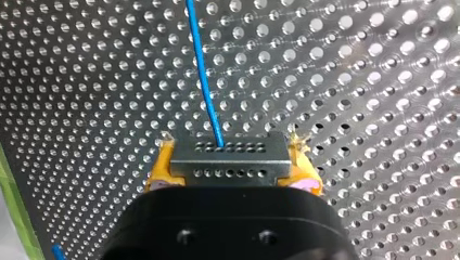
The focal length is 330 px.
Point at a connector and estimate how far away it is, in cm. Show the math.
Location: (228, 166)
Opposite edges: (169, 166), (288, 157)
Apparent size = √((288 − 169)² + (166 − 157)²) = 119 px
True size ≈ 4.3 cm
Distance = focal length × true size / apparent size = 330 × 4.3 / 119 = 11.9 cm
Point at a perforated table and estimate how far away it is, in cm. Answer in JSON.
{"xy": [368, 86], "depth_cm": 24.3}
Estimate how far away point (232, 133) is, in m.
0.304
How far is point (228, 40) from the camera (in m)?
0.268
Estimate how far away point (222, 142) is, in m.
0.125
